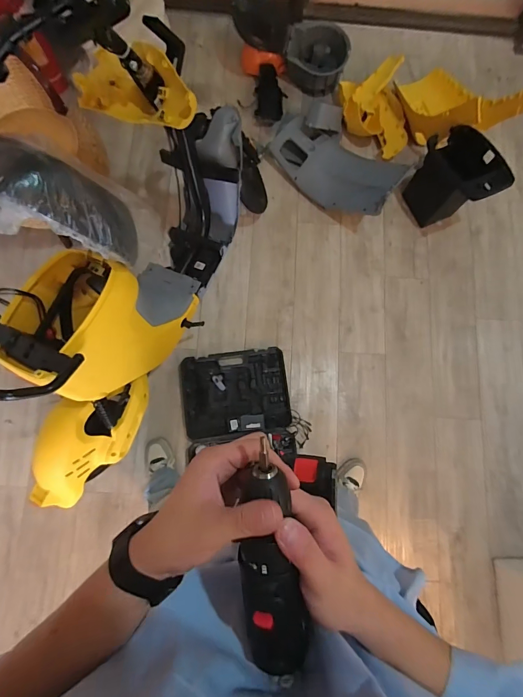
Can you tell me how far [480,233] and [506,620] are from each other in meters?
1.555

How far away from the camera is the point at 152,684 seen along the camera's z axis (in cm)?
25.1

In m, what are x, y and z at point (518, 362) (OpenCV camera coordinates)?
(1.102, 0.062, 1.508)

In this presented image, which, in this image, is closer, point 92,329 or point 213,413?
point 92,329

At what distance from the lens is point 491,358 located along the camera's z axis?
148.7 centimetres

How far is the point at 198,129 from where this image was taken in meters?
1.037

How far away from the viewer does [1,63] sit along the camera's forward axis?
0.665 metres

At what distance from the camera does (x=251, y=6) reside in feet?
4.513

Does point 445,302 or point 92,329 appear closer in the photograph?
point 92,329

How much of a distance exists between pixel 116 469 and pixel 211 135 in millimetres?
1207

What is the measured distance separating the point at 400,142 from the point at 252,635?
5.861ft

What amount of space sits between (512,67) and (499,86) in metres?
0.099

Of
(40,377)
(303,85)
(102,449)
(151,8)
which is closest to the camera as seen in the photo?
(40,377)

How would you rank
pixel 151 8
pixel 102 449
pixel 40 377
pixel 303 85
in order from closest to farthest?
pixel 40 377
pixel 102 449
pixel 151 8
pixel 303 85

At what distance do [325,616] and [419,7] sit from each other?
99.35 inches

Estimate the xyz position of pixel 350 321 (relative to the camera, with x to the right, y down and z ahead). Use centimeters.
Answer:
(37.9, -11.3, 149.3)

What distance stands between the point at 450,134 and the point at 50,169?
1.411 m

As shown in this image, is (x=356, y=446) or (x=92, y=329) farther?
(x=356, y=446)

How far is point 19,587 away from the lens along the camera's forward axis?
114.7 centimetres

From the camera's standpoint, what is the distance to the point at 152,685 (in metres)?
0.249

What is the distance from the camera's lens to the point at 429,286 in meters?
1.529

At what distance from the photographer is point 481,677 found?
293 mm

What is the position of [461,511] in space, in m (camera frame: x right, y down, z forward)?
(0.810, 0.663, 1.423)
